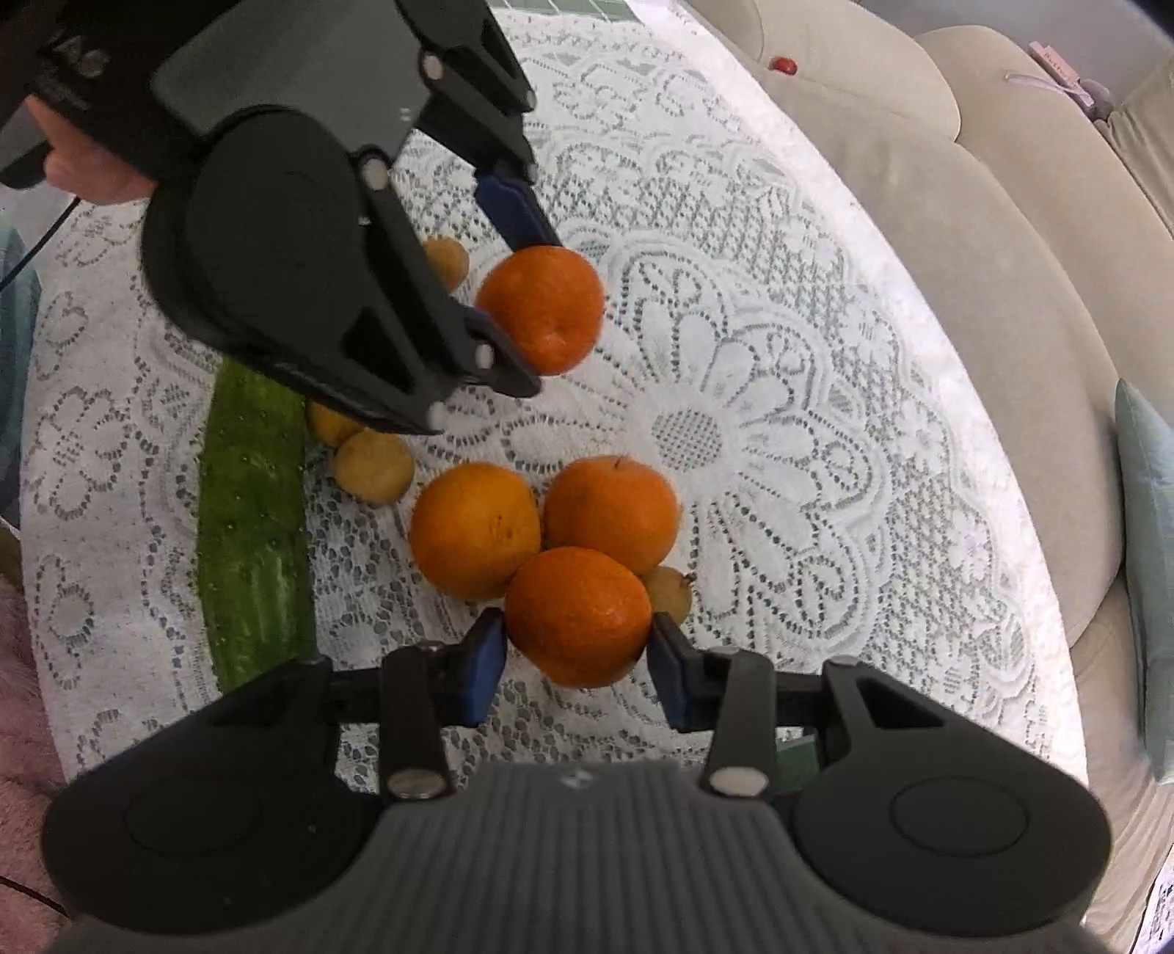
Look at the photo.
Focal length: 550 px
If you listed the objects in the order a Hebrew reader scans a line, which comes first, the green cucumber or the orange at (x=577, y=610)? the orange
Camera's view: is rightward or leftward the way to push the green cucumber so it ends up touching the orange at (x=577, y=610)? rightward
